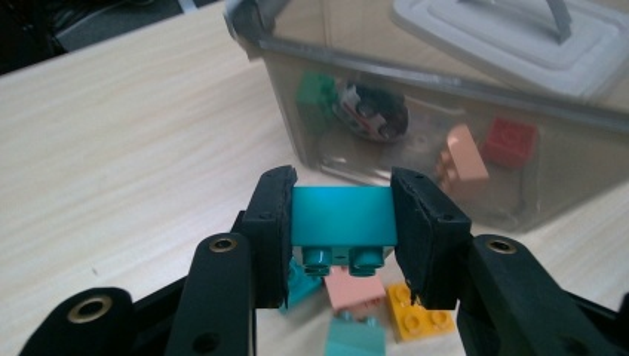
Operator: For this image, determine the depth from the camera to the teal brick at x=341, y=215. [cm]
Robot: 9.4 cm
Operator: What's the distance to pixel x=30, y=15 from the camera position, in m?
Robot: 1.424 m
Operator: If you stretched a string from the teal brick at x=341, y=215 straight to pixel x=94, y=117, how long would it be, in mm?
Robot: 332 mm
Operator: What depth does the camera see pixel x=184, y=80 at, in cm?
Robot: 34.6 cm
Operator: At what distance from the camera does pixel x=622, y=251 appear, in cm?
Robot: 22.1 cm
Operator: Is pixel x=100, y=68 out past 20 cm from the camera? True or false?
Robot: True
